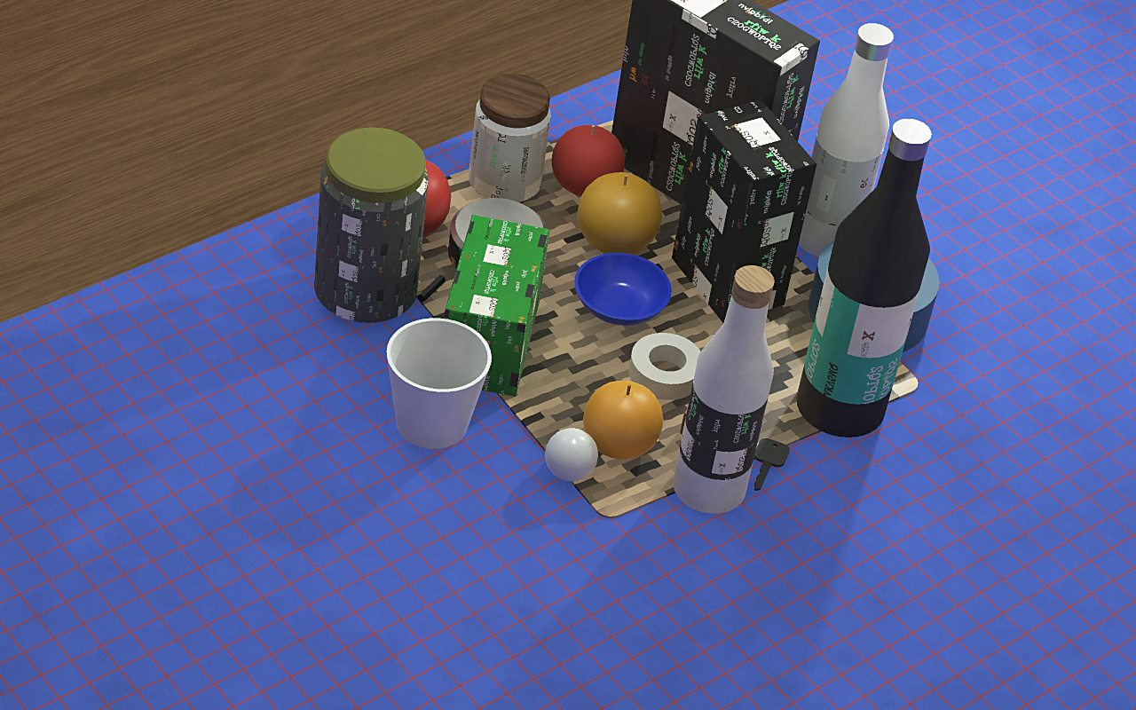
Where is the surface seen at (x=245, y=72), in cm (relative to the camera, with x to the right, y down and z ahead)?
(-46.9, -41.1, 385.7)

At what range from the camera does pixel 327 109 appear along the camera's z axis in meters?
3.818

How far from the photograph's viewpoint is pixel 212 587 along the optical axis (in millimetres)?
2031

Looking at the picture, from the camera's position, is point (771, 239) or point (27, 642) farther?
point (771, 239)

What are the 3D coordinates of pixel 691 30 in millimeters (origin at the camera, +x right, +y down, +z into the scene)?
(107, -280, 2287)

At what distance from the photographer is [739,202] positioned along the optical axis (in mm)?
2217

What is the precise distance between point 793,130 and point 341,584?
59.9cm

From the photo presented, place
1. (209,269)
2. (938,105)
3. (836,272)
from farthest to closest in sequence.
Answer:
(938,105), (209,269), (836,272)

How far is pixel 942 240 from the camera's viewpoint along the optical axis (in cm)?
241.6

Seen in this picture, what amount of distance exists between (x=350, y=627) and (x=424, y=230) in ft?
1.403

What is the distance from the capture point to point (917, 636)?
207.4 centimetres

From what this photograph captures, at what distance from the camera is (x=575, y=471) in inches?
83.57

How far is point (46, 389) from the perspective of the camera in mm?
2160

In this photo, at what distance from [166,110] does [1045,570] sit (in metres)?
1.967

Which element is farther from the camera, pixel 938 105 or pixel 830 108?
pixel 938 105

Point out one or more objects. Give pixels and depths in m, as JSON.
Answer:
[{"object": "bottle", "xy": [848, 140], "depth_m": 2.286}]

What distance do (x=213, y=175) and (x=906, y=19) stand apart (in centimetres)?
133.2

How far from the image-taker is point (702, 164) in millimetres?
2257
